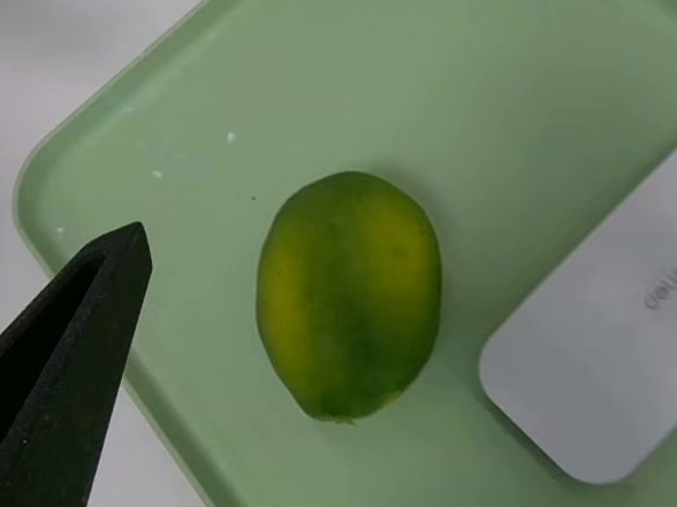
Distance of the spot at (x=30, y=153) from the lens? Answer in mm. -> 347
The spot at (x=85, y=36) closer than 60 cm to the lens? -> yes
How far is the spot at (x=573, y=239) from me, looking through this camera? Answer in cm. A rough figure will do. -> 28
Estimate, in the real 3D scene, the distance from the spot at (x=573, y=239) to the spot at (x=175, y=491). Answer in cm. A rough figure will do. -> 18
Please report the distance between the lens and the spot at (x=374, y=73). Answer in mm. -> 326
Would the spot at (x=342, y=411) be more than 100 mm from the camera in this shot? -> yes
